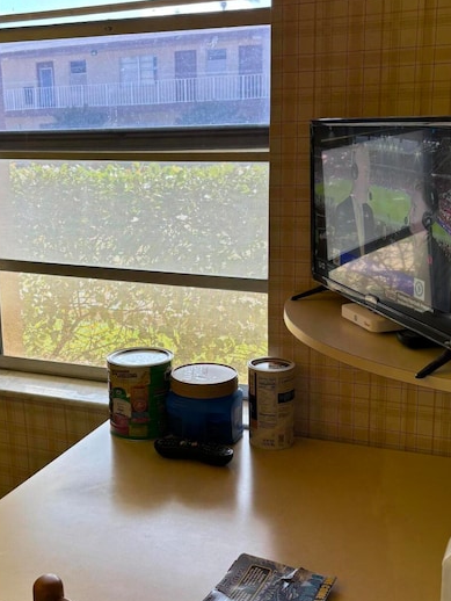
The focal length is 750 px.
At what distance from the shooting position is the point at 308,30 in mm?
1554

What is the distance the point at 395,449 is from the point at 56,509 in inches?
28.7

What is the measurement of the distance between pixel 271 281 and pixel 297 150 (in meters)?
0.29

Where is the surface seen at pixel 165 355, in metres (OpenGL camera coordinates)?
(-0.14, -0.13, -1.74)

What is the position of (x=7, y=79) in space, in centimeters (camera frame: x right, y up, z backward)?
(-61, 61, -204)

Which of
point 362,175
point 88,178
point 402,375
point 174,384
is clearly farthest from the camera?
point 88,178

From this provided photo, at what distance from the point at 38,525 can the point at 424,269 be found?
80 centimetres

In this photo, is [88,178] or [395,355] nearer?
[395,355]

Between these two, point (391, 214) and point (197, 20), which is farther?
point (197, 20)

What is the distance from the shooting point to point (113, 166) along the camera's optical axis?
197 cm

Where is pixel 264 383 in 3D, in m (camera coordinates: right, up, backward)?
(0.08, -0.18, -1.59)

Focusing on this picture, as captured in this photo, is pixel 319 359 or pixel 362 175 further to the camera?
pixel 319 359

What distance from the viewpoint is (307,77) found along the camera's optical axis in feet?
5.16

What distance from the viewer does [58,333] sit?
7.03 ft

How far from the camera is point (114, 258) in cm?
202

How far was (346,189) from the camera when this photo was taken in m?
1.41

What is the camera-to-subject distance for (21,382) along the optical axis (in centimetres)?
212

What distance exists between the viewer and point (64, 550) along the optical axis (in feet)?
4.07

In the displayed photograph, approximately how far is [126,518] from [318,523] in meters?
0.34

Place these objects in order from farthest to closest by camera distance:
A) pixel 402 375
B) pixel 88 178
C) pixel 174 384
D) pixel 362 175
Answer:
pixel 88 178 > pixel 174 384 > pixel 362 175 > pixel 402 375

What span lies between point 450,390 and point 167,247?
1068 mm

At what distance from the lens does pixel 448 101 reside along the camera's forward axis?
1476 millimetres

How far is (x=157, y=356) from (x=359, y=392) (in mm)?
465
